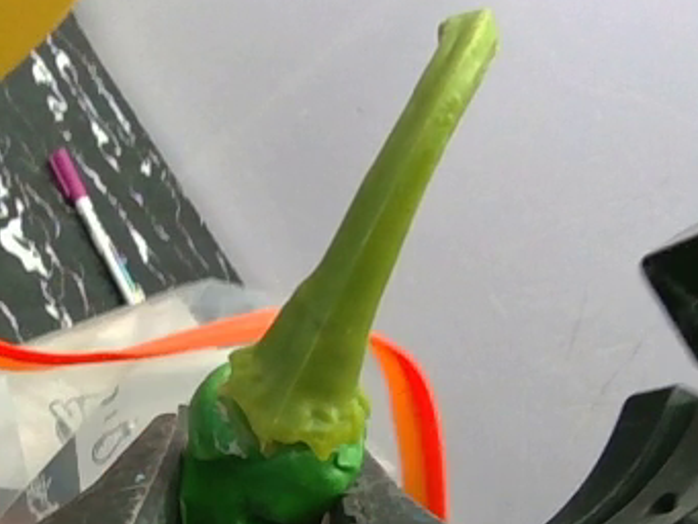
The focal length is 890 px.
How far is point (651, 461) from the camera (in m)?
0.218
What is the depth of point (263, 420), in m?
0.110
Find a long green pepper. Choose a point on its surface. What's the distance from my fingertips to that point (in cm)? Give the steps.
Where the fingertips would meet: pixel (254, 449), depth ≈ 14.9 cm
Long green pepper: pixel (279, 410), depth ≈ 10.9 cm
Forward = object depth − fingertip depth = 10.9 − 14.9 = -4.0 cm
Right of the fingertips ≈ 0.4 cm
Down from the fingertips ≈ -1.0 cm
Straight-line distance = √(forward² + right² + down²) = √((-4.0)² + 0.4² + (-1.0)²) = 4.1 cm
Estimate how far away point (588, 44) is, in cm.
64.0
